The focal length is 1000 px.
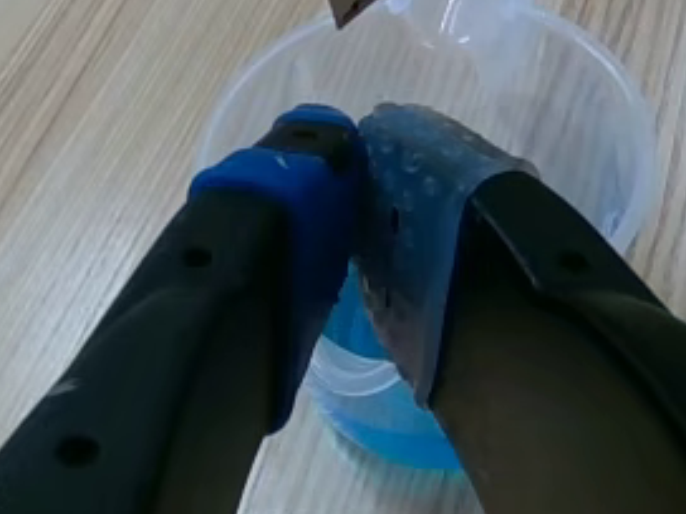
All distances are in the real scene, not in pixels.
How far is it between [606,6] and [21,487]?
1.023ft

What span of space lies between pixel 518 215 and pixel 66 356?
8.57 inches

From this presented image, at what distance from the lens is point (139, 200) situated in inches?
12.68

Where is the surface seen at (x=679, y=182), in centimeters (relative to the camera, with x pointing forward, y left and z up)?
(29.5, -9.7, 2.2)

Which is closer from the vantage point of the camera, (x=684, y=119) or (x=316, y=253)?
(x=316, y=253)

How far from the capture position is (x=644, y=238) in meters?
0.287

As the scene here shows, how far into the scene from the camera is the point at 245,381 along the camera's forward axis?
3.84 inches

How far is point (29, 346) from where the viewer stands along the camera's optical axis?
0.970ft

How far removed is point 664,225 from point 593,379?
0.216 meters

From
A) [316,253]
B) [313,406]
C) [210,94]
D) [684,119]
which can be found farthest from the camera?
[210,94]

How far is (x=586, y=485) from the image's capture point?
0.087 metres

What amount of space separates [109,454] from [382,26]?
0.179 meters

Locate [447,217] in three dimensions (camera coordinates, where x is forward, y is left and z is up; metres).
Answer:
(0.107, -0.011, 0.004)

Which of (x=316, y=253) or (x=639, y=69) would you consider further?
(x=639, y=69)

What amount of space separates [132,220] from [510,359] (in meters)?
0.236

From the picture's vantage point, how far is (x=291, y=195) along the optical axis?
10.7 cm

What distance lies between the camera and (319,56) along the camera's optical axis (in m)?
0.229

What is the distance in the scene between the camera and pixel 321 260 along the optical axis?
0.119 m

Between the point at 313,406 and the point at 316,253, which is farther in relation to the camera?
the point at 313,406

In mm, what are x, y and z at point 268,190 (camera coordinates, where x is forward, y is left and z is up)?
(107, 8, 7)

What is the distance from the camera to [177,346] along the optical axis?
8.0 cm

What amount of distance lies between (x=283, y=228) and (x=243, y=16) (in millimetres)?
279

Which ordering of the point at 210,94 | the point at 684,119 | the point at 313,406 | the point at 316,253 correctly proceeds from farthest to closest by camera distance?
1. the point at 210,94
2. the point at 684,119
3. the point at 313,406
4. the point at 316,253
